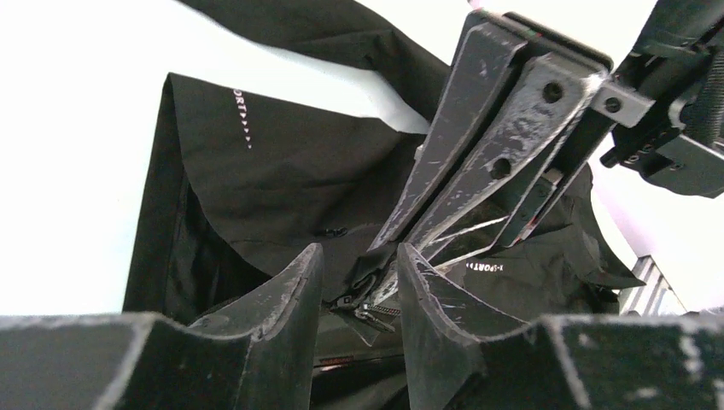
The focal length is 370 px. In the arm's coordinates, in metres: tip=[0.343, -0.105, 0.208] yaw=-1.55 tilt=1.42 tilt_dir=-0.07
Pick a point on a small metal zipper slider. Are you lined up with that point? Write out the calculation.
Small metal zipper slider: pixel (372, 309)
Spot straight below the gripper: (242, 332)
Gap right in the image ~ 0.024 m
Gap up in the image ~ -0.015 m, ignoring height (the point only appears above the landing spot because of the viewpoint)
Image right, in the arm's axes = (cos(yaw), sin(yaw)) = (cos(-1.55), sin(-1.55)) = (0.021, -1.000)
Image up, in the arm's axes = (-sin(yaw), cos(yaw)) = (1.000, 0.021)
Move = gap right * image right + gap up * image up = 0.024 * (0.021, -1.000) + (-0.015) * (1.000, 0.021) = (-0.014, -0.024) m
New position = tip + move = (0.343, -0.105) + (-0.014, -0.024) = (0.329, -0.129) m
Length of the move = sqrt((-0.014)**2 + (-0.024)**2) = 0.028 m
Lined up (within 0.02 m)? 0.028 >= 0.02, so no
